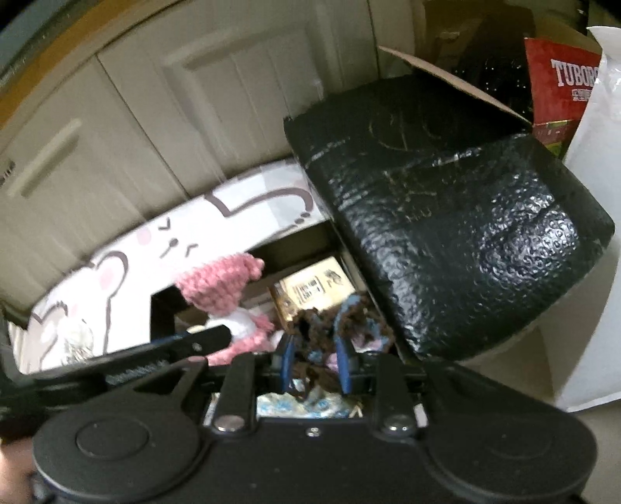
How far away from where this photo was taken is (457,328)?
0.576 feet

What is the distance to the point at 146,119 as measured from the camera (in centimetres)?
30.4

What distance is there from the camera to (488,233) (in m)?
0.19

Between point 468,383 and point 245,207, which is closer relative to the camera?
point 468,383

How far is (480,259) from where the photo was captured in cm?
18.9

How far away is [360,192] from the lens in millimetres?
248

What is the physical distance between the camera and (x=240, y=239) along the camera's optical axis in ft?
1.19

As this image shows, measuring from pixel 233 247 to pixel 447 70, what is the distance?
43.8cm

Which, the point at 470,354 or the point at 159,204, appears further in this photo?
the point at 159,204

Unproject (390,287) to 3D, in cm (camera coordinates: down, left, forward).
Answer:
(1.4, -5.4, 20.3)

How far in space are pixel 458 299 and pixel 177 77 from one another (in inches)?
15.52

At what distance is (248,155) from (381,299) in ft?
1.06

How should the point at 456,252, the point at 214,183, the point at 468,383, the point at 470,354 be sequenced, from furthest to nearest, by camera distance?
1. the point at 214,183
2. the point at 456,252
3. the point at 470,354
4. the point at 468,383

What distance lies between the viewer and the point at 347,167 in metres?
0.27

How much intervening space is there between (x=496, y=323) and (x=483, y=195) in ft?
0.36

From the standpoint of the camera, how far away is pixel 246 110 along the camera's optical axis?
35.2 centimetres

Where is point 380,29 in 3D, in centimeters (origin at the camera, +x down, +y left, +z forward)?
(-33.6, -9.1, 29.4)

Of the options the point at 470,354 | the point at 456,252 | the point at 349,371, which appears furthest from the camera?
the point at 456,252

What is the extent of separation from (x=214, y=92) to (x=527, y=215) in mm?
384

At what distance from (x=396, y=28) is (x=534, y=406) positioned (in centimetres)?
45.6

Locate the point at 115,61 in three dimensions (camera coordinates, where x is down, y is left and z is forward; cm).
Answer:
(-25.5, 24.8, 21.8)

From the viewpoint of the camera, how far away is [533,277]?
0.562ft

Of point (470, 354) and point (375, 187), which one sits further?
point (375, 187)
